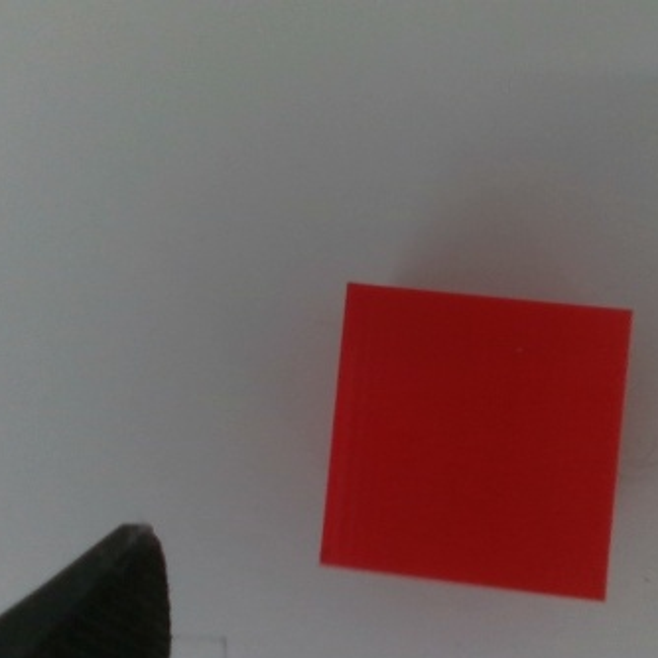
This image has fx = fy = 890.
How far are the tips of the gripper jaws from the red cube in meters?
=> 0.041
